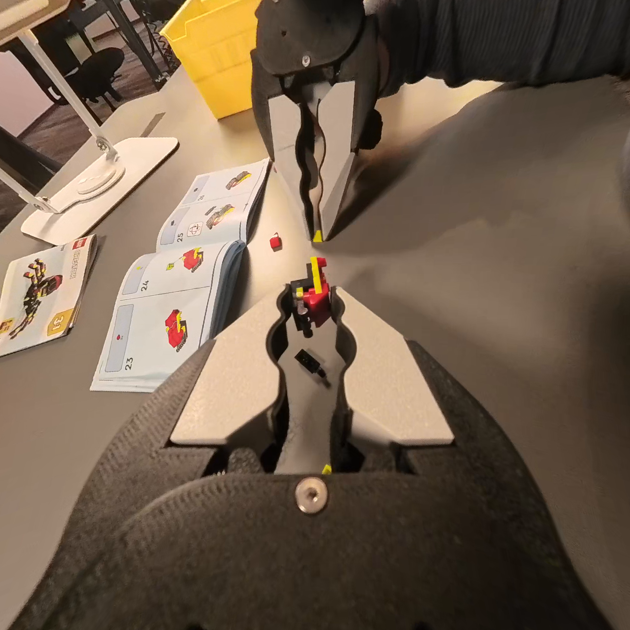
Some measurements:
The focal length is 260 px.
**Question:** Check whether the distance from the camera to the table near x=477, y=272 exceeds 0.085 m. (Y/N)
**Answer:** Y

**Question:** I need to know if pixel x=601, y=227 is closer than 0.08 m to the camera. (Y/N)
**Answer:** N

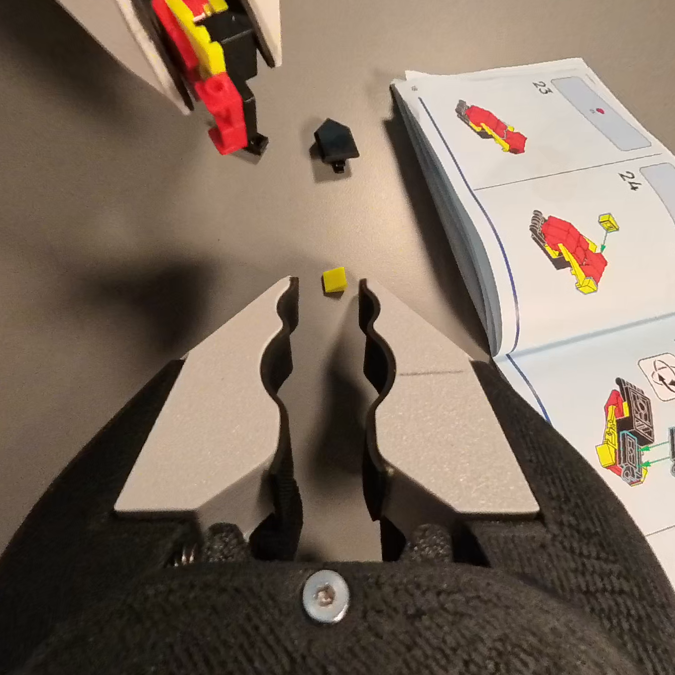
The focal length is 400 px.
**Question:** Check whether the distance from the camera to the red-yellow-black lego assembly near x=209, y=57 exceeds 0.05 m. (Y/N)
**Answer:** Y

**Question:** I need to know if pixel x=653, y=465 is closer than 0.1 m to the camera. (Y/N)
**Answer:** N

